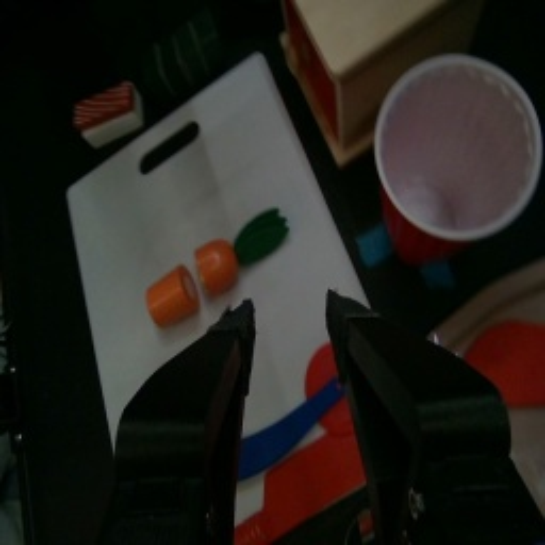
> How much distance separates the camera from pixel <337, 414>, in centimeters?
29.4 cm
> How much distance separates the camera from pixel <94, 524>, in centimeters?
30.9 cm
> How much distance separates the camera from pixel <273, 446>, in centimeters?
29.5 cm
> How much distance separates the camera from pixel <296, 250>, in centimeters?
34.6 cm
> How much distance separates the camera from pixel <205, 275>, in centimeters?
32.4 cm
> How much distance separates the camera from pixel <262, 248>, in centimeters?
34.4 cm
